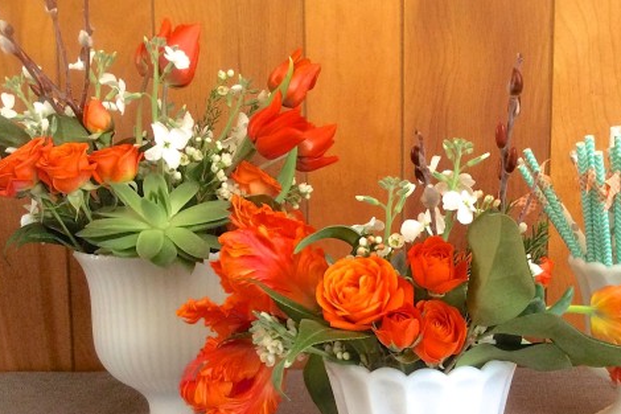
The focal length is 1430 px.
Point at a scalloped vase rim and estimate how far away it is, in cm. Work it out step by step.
Position in the image: (426, 372)
Edges: (327, 364), (515, 365)
Apparent size = √((515 - 327)² + (365 - 364)²) = 188 px
True size ≈ 12.7 cm
Depth = focal length · true size / apparent size = 1430 · 12.7 / 188 = 96.6 cm
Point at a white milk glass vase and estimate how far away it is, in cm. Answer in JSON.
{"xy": [151, 351], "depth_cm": 116.5}
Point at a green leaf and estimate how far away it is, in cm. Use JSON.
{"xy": [572, 341], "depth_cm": 95.0}
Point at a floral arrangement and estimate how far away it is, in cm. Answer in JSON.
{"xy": [404, 295], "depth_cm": 92.9}
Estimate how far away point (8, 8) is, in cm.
141.1
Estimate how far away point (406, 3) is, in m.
1.414
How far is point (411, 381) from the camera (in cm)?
95.8
